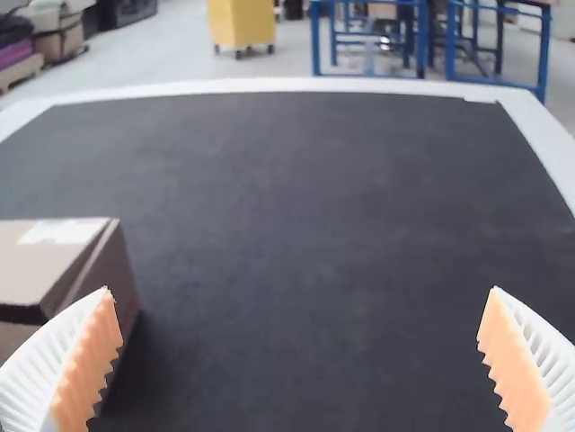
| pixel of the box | column 54, row 261 |
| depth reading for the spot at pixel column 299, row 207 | 547 millimetres. |
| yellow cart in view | True. |
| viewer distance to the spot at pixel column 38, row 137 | 865 millimetres. |
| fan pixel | Not in the image. |
